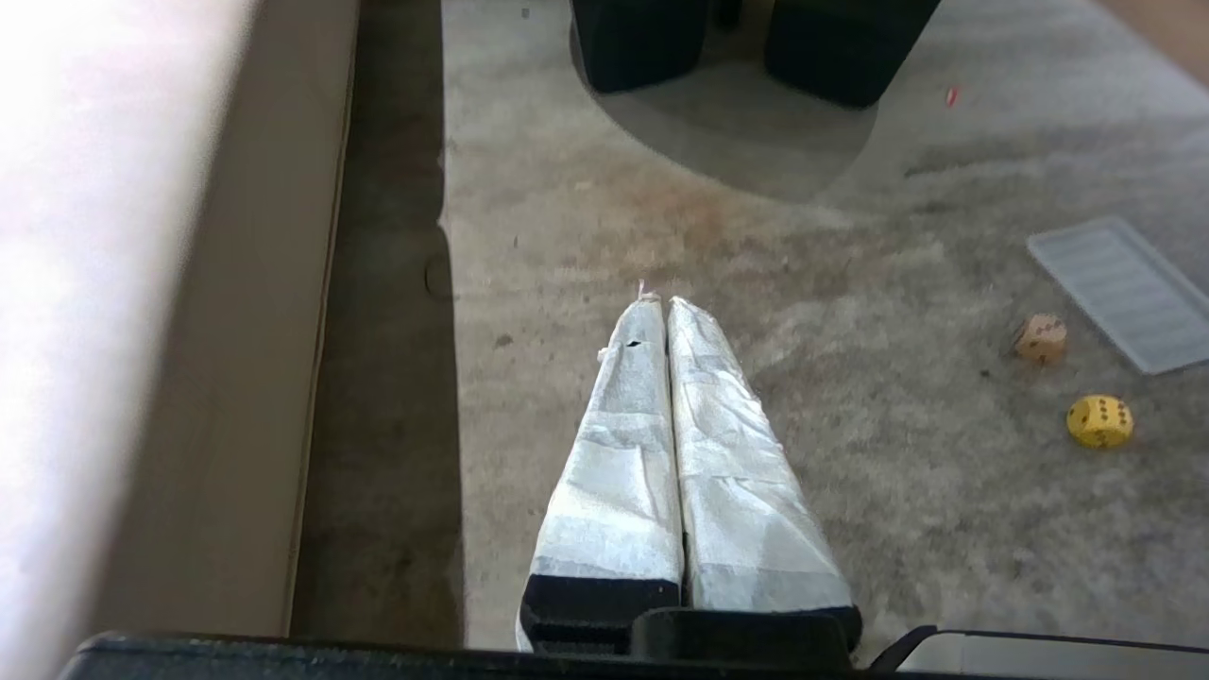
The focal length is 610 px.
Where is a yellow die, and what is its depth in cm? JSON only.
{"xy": [1098, 416], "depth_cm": 76.6}
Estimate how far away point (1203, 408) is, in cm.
82.7
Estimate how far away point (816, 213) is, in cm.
103.5
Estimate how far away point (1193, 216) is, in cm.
103.6
